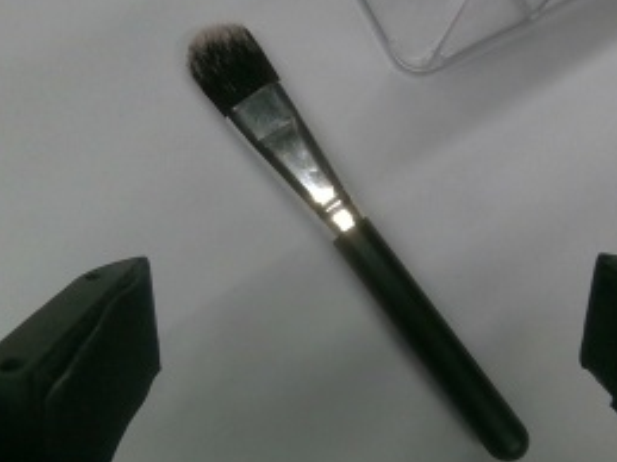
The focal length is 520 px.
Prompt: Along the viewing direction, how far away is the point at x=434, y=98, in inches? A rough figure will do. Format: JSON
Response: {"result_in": 6}

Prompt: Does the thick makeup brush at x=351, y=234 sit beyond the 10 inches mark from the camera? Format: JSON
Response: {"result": false}

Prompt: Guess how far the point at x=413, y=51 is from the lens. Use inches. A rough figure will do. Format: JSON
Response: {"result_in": 6}

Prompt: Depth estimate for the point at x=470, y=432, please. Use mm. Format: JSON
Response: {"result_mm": 138}

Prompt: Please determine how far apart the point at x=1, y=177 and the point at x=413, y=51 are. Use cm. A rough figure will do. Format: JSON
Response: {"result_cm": 12}

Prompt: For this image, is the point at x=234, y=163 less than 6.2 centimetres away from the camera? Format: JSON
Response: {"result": false}

